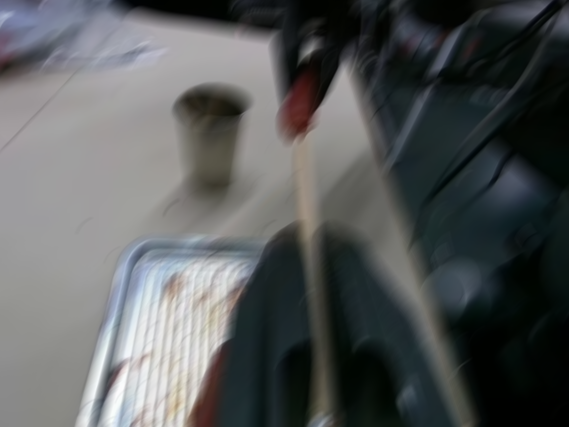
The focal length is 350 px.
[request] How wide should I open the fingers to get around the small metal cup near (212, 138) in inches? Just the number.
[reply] 1.9
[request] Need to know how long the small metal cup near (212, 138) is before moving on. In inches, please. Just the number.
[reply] 3.7
